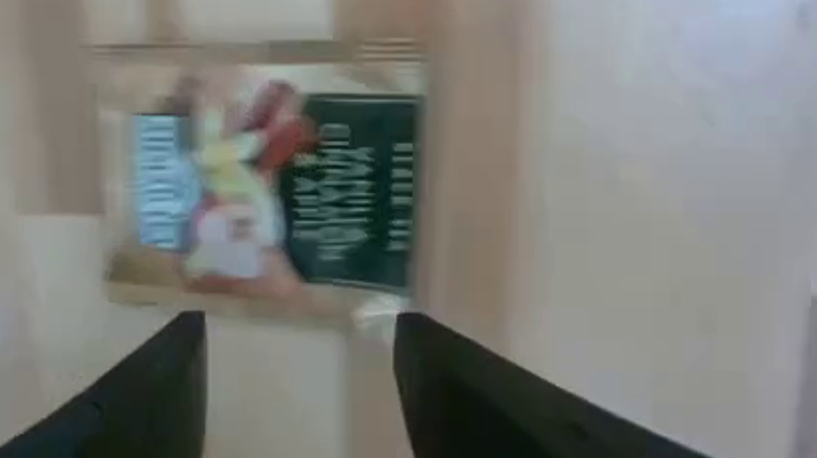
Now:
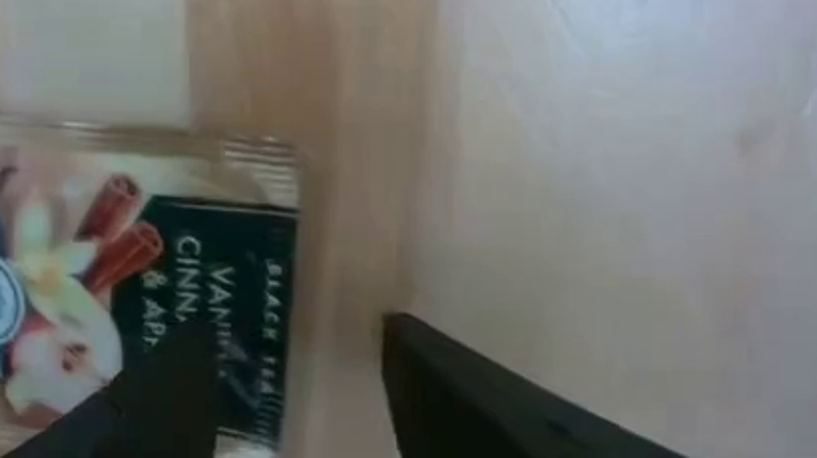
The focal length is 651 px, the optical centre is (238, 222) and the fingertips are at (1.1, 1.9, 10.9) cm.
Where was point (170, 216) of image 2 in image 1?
[321, 108]
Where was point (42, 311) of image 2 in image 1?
[216, 193]
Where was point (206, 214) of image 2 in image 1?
[349, 105]
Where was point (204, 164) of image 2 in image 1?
[346, 66]
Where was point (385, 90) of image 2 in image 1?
out of view
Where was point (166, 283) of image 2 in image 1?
[315, 162]
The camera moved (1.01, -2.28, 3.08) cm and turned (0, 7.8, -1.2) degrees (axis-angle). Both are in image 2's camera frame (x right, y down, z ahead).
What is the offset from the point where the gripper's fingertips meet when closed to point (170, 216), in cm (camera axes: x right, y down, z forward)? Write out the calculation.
In image 1: (321, 108)
Lens distortion: small
Corrected for the turn = (321, 108) rotated by (0, -7.8, 1.2) degrees = (234, 110)
Shift in y = 110 - 216 = -106 px
Pixels from centre = 110 - 222 = -112 px
Depth = (focal length * move down - pixels from centre * move ahead) / shift = (651 * (-2.28) - (-112) * 3.08) / (-106) = (-1484.28 - (-344.96)) / (-106) = -1139.32 / (-106) = 10.7 cm
Right of the camera = (x - centre x) * depth / focal length = (170 - 238) * 10.7 / 651 = -1.1 cm
Down from the camera = (y - centre y) * depth / focal length = (216 - 222) * 10.7 / 651 = -0.1 cm
Offset = (right, down, depth) - fingertips = (-1.1, -0.1, 10.7) - (1.1, 1.9, 10.9) = (-2.2, -2.0, -0.2) cm
Would the fingertips close on that exact spot? no
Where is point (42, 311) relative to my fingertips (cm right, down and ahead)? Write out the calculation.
In image 1: (216, 193)
Lens distortion: small
Corrected for the turn = (216, 193) rotated by (0, -7.8, 1.2) degrees = (127, 191)
Shift in y = 191 - 311 = -120 px
Pixels from centre = 191 - 222 = -31 px
Depth = (focal length * move down - pixels from centre * move ahead) / shift = (651 * (-2.28) - (-31) * 3.08) / (-120) = (-1484.28 - (-95.48)) / (-120) = -1388.8 / (-120) = 11.6 cm
Right of the camera = (x - centre x) * depth / focal length = (42 - 238) * 11.6 / 651 = -3.5 cm
Down from the camera = (y - centre y) * depth / focal length = (311 - 222) * 11.6 / 651 = 1.6 cm
Offset = (right, down, depth) - fingertips = (-3.5, 1.6, 11.6) - (1.1, 1.9, 10.9) = (-4.6, -0.3, 0.7) cm
Would the fingertips close on that exact spot? maybe
